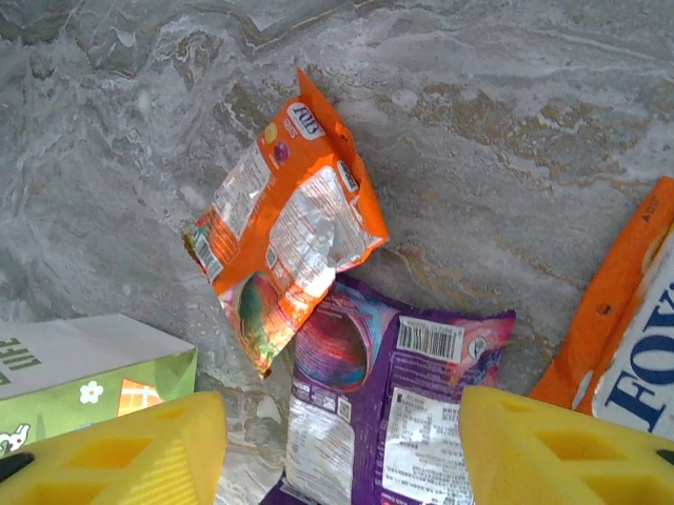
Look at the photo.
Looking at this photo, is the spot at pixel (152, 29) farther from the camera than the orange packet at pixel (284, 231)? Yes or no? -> Yes.
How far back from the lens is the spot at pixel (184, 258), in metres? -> Close to 0.342 m.
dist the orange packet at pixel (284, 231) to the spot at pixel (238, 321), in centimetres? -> Approximately 7.7 cm.
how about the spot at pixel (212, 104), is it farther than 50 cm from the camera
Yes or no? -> No.
